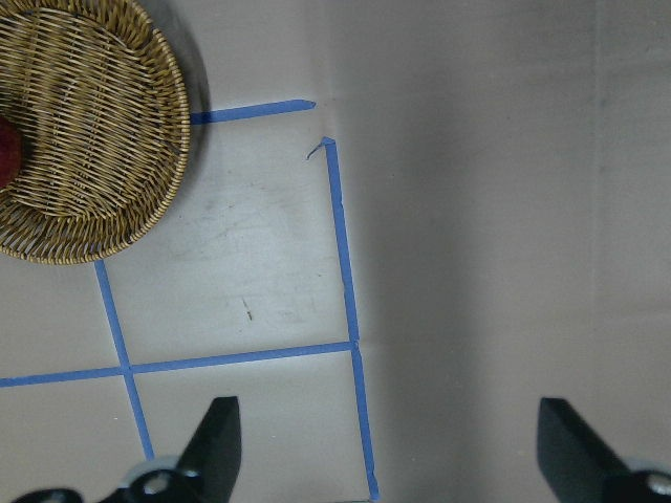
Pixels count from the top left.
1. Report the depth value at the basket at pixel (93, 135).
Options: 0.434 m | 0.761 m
0.434 m
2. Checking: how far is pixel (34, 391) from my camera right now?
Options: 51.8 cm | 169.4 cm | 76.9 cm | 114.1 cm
51.8 cm
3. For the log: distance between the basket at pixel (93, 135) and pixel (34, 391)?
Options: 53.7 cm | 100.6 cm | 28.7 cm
28.7 cm
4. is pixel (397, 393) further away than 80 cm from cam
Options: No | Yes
No
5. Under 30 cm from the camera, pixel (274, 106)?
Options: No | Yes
No
